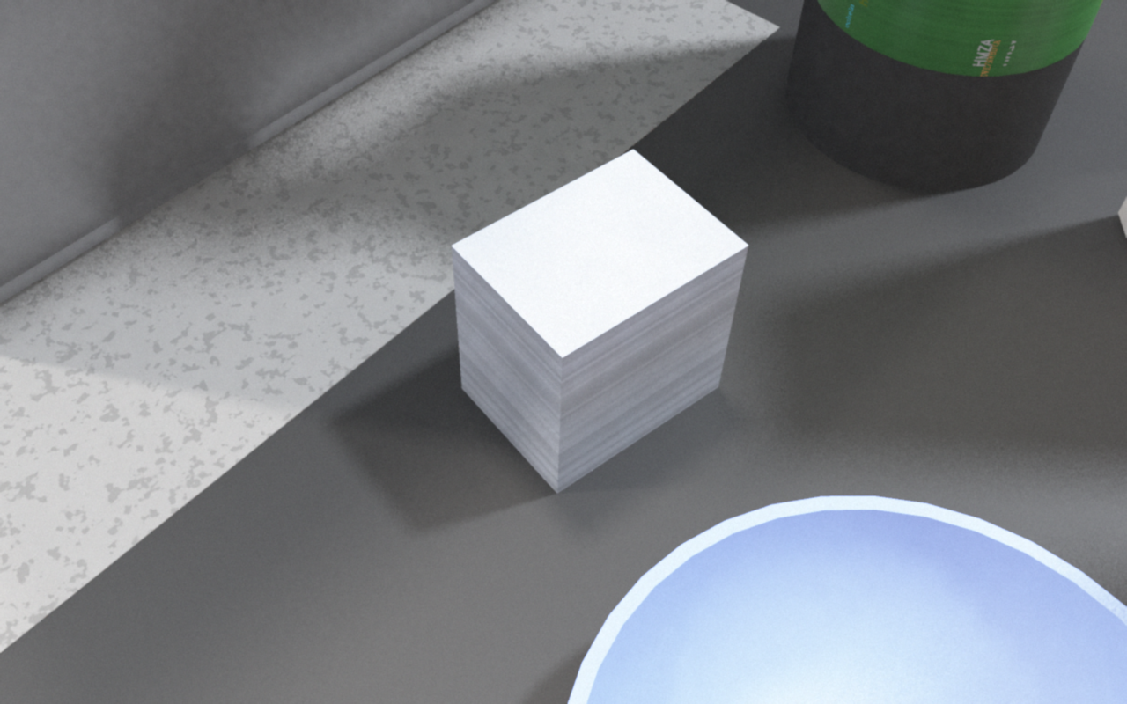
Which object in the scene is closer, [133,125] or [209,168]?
[133,125]

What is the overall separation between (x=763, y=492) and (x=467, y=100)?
0.154m

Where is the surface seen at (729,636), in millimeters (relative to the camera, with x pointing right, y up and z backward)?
(32, -56, -228)

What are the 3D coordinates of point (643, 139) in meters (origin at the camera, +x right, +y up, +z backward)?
(0.023, 0.062, -0.338)

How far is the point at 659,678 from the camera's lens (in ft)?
0.718

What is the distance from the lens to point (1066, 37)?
29.4cm

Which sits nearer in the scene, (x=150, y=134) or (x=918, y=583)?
(x=918, y=583)

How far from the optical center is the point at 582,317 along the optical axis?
230mm

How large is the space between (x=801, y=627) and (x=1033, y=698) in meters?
0.045

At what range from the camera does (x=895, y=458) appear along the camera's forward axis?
0.888ft

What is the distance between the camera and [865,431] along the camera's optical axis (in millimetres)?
275

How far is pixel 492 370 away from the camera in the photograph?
0.258m

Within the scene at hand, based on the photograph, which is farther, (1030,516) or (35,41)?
(1030,516)

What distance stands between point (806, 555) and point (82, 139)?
0.181m

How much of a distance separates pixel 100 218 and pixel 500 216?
0.103 metres

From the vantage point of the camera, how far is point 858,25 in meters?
0.301

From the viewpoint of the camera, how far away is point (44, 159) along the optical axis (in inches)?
10.04
